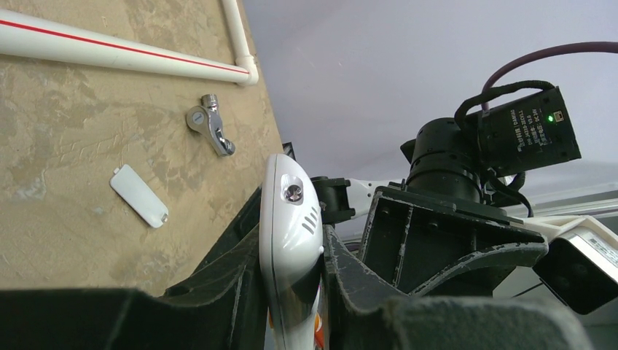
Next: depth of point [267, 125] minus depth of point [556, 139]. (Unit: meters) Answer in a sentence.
The distance from the camera to point [267, 125] exceeds that to point [556, 139] by 0.441 m.
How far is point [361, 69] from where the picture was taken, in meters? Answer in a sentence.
The camera is separated from point [361, 69] by 0.717 m.
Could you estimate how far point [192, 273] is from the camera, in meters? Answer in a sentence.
By my estimate, point [192, 273] is 0.328 m from the camera.
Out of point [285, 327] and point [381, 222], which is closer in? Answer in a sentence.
Checking point [285, 327] against point [381, 222], the one with less depth is point [285, 327].
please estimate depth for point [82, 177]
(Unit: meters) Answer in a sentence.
From the viewpoint of this photo, point [82, 177] is 0.226 m away.
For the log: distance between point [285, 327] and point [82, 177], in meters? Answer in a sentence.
In the real scene, point [285, 327] and point [82, 177] are separated by 0.204 m, point to point.
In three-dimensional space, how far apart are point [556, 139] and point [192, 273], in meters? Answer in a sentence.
Taking depth into account, point [556, 139] and point [192, 273] are 0.342 m apart.
